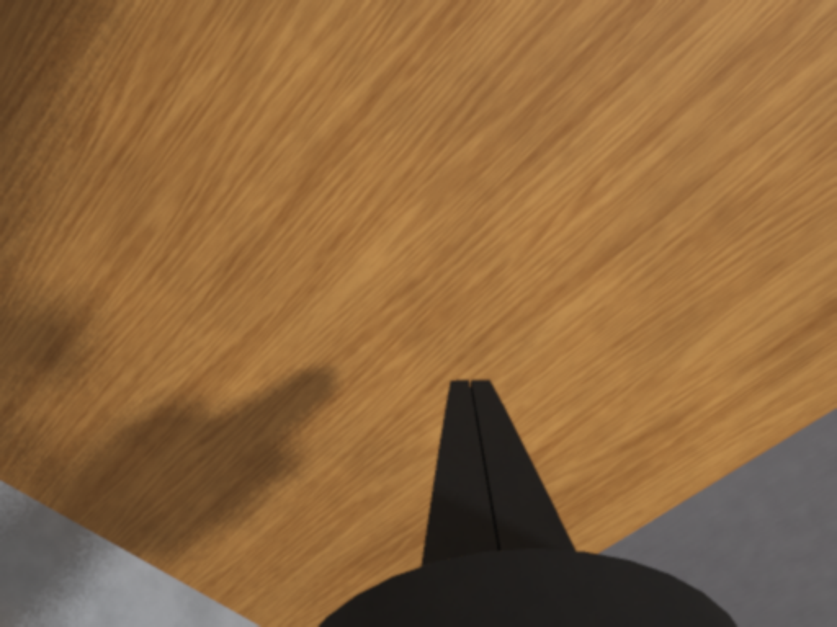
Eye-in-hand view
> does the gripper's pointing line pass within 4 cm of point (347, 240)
no
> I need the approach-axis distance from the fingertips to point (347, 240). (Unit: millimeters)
It's 92 mm.
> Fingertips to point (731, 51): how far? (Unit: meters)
Approximately 0.178 m.
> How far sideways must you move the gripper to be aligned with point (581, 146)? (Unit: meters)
I'd say 0.054 m to the right.
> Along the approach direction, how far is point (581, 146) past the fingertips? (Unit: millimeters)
90 mm forward.
